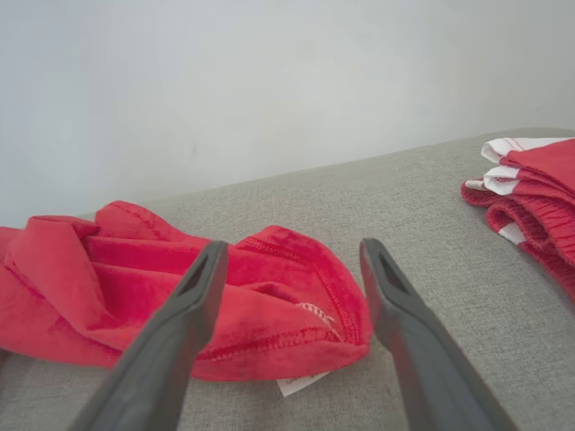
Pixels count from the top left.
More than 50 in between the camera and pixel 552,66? no
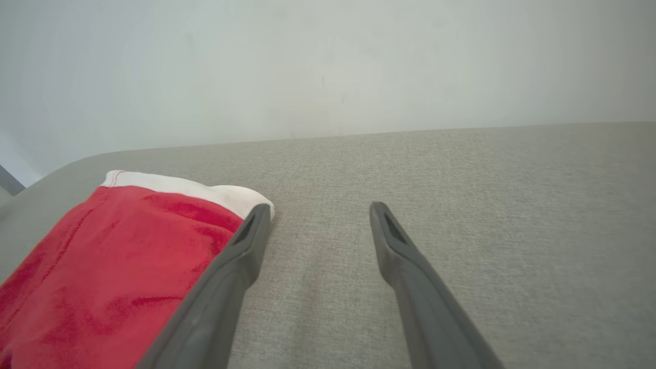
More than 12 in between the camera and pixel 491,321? no
